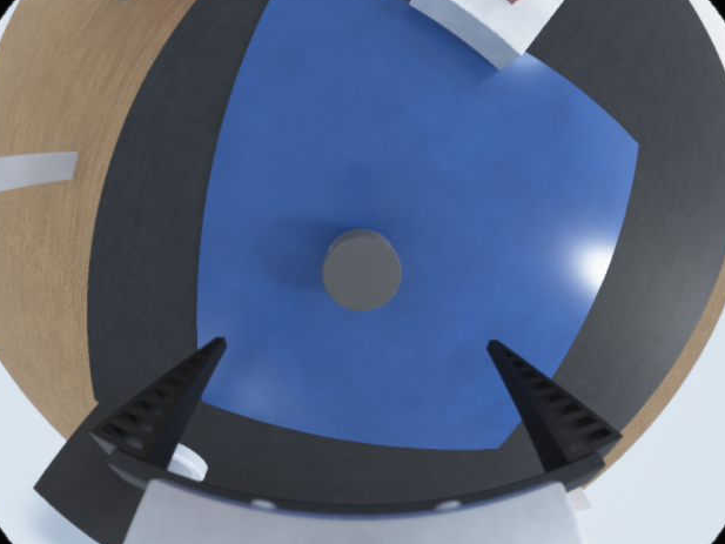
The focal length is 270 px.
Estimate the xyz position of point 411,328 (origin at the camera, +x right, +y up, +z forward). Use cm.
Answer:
(4.3, -4.9, 23.1)

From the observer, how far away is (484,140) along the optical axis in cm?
18.2

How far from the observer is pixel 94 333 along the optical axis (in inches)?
9.22

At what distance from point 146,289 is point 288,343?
15.9 cm

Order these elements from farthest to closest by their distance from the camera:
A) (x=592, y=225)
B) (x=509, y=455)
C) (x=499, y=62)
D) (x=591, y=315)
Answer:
(x=509, y=455), (x=591, y=315), (x=592, y=225), (x=499, y=62)

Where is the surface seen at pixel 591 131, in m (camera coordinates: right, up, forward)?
(0.219, 0.135, 0.173)

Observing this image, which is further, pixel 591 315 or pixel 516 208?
pixel 591 315

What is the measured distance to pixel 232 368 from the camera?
0.243 metres

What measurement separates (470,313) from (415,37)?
0.772ft

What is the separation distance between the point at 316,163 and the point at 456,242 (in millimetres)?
122

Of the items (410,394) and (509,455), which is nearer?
(410,394)

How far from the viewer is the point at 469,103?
6.78 inches

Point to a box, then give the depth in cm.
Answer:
(490, 19), 11.8 cm

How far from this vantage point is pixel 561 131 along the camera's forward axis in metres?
0.176

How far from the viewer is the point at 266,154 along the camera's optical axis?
0.598 ft

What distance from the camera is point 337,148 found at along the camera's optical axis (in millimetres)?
183

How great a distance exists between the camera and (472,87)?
0.168 m

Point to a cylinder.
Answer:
[361, 270]

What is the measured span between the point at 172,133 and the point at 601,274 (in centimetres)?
44.0
